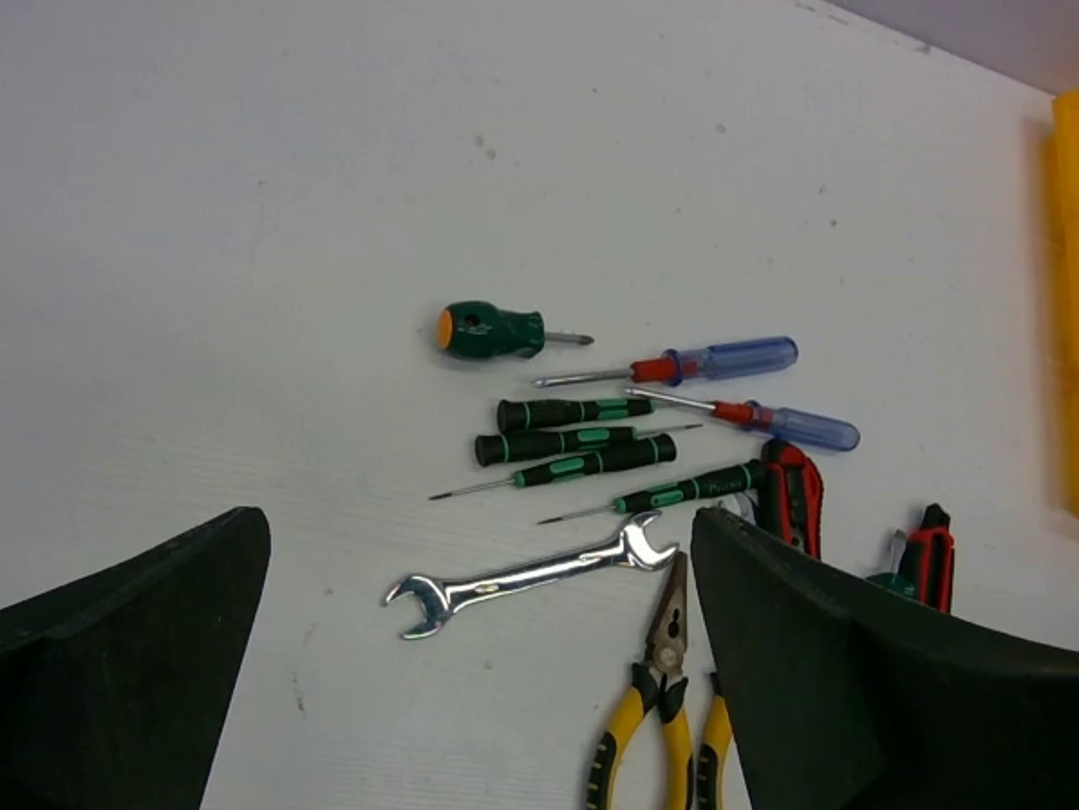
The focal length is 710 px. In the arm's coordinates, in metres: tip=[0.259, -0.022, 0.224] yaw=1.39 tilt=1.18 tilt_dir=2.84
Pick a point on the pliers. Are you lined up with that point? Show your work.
Pliers: at (658, 682)
Going straight down, the gripper lands at: (372, 593)
Error right in the image ~ 0.155 m
Error up in the image ~ -0.046 m
Image right, in the arm's axes = (cos(yaw), sin(yaw)) = (cos(1.39), sin(1.39)) = (0.180, 0.984)
Image up, in the arm's axes = (-sin(yaw), cos(yaw)) = (-0.984, 0.180)
Move = error right * image right + error up * image up = 0.155 * (0.180, 0.984) + (-0.046) * (-0.984, 0.180) = (0.073, 0.144) m
New position = tip + move = (0.259, -0.022) + (0.073, 0.144) = (0.332, 0.122) m
Length of the move = sqrt(0.073**2 + 0.144**2) = 0.161 m
Lined up (within 0.02 m)? 0.161 >= 0.02, so no
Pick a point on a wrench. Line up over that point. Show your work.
Wrench: at (628, 550)
Going straight down, the gripper lands at: (372, 593)
Error right in the image ~ 0.142 m
Error up in the image ~ 0.026 m
Image right, in the arm's axes = (cos(yaw), sin(yaw)) = (cos(1.39), sin(1.39)) = (0.180, 0.984)
Image up, in the arm's axes = (-sin(yaw), cos(yaw)) = (-0.984, 0.180)
Move = error right * image right + error up * image up = 0.142 * (0.180, 0.984) + 0.026 * (-0.984, 0.180) = (0.000, 0.144) m
New position = tip + move = (0.259, -0.022) + (0.000, 0.144) = (0.259, 0.122) m
Length of the move = sqrt(0.000**2 + 0.144**2) = 0.144 m
Lined up to begin with (within 0.02 m)? 0.144 >= 0.02, so no
